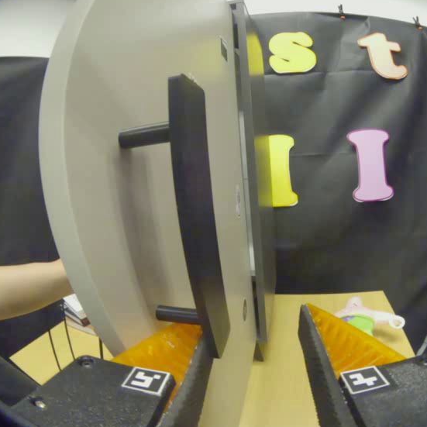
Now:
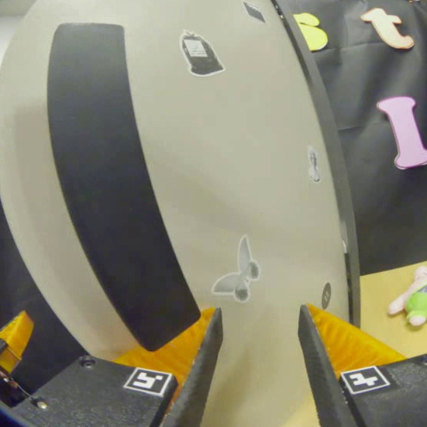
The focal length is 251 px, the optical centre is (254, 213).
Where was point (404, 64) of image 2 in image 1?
[389, 96]
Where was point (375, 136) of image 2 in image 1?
[339, 165]
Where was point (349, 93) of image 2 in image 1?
[323, 120]
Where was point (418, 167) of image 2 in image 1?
[376, 201]
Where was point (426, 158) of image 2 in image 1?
[387, 194]
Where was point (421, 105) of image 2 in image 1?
[395, 140]
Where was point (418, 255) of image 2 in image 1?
[358, 285]
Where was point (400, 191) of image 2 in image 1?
[353, 222]
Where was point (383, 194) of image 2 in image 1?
[336, 222]
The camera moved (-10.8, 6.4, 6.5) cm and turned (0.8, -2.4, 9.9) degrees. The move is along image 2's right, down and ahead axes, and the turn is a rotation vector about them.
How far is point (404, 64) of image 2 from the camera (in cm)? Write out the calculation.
In image 1: (389, 96)
Lens distortion: too large to triangulate
Depth: about 57.4 cm
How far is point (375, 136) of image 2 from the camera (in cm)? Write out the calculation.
In image 1: (339, 165)
Lens distortion: too large to triangulate
Depth: about 68.2 cm
